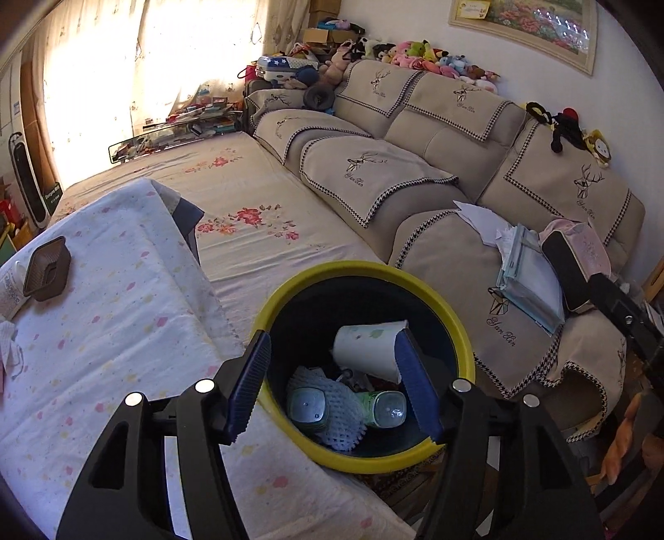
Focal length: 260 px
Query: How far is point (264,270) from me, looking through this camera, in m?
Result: 0.911 m
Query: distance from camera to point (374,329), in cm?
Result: 30.4 cm
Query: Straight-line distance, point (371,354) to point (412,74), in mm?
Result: 1723 mm
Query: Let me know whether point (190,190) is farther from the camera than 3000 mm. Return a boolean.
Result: false
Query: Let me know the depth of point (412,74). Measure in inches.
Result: 47.5 in
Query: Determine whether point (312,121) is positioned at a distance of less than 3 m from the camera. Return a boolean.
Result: true
